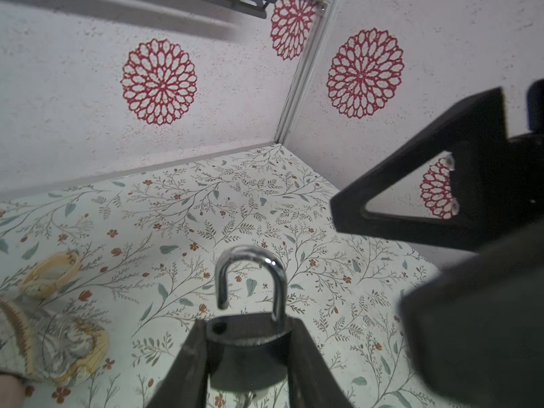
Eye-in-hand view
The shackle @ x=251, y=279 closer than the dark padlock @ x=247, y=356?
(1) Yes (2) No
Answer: 2
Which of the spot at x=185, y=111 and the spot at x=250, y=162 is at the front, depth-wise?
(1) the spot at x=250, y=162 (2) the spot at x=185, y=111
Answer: 2
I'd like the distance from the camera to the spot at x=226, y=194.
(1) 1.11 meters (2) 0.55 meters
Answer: 2
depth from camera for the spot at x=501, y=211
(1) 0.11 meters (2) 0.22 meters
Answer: 1
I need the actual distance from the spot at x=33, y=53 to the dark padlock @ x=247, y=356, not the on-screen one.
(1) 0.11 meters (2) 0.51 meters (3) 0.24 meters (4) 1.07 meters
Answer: 2
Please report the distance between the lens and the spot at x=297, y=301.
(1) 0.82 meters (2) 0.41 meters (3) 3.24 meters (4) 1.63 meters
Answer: 2
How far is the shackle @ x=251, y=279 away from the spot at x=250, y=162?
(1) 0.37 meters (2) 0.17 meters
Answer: 1
